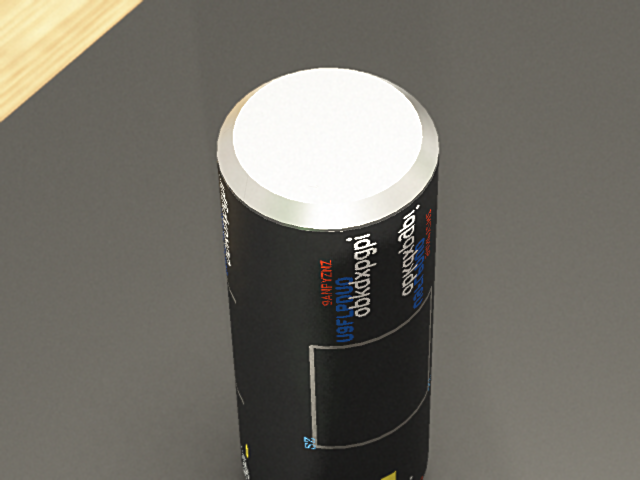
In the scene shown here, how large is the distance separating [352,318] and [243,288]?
0.029 metres

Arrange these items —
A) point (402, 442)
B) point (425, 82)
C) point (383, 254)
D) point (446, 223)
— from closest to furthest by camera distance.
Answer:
point (383, 254) → point (402, 442) → point (446, 223) → point (425, 82)

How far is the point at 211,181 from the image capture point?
666mm

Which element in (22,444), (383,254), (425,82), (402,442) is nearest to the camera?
(383,254)

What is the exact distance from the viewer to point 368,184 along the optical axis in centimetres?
48.2

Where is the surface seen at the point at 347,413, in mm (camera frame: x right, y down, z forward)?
(7, 44, 532)

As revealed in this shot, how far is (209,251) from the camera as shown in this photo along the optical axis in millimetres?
647

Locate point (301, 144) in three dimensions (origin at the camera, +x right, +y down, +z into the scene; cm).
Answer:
(-0.4, -2.3, 49.0)

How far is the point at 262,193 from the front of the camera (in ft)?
1.580

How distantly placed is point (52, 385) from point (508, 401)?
134 millimetres

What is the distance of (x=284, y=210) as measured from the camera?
0.479 m

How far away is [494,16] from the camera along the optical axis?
715mm

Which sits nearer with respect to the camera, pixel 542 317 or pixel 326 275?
pixel 326 275

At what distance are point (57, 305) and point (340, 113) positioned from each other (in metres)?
0.168

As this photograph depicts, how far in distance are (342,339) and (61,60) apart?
1.264 metres

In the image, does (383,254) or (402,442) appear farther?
(402,442)

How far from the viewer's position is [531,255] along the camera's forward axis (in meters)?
0.643

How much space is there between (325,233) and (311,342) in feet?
0.135

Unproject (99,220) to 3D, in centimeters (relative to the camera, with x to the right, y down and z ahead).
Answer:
(-7.0, -0.6, 65.6)

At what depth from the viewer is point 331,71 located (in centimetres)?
50.7

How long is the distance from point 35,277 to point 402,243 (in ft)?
0.604

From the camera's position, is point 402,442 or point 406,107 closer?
point 406,107

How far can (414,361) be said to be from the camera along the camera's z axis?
1.747ft
